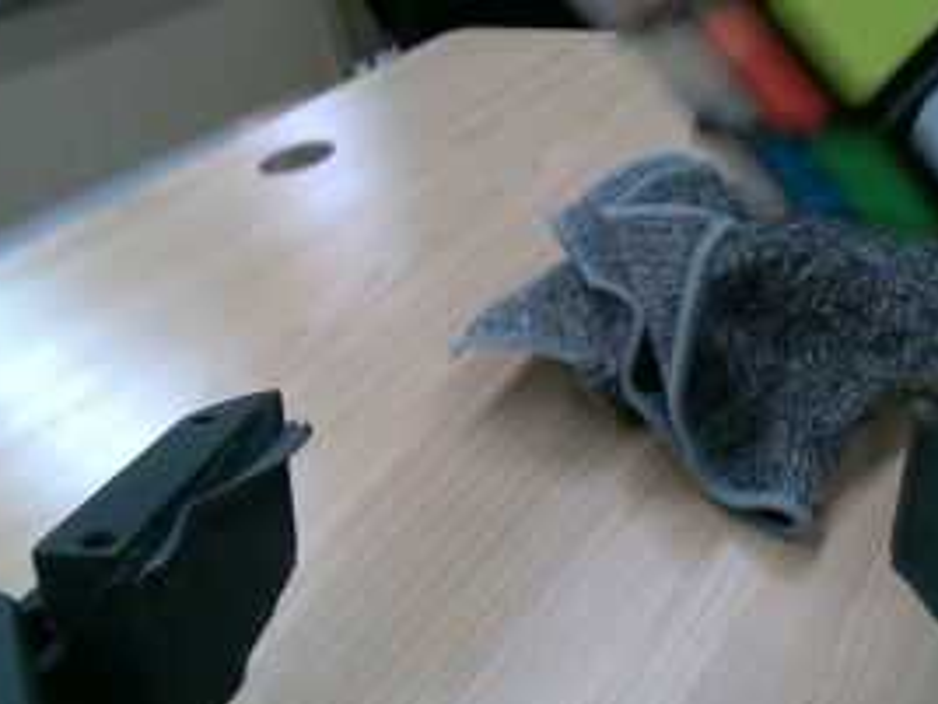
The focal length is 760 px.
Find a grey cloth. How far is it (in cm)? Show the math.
Position in the image: (747, 320)
Edge pixels: (577, 203), (910, 389)
Span in the image = √((910 - 577)² + (389 - 203)²) = 381 px
Real span ≈ 10.8 cm
Distance = focal length · real span / span in the image = 760 · 10.8 / 381 = 21.5 cm
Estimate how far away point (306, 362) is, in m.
0.295
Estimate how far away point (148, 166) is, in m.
1.516
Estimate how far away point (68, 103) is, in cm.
136.8
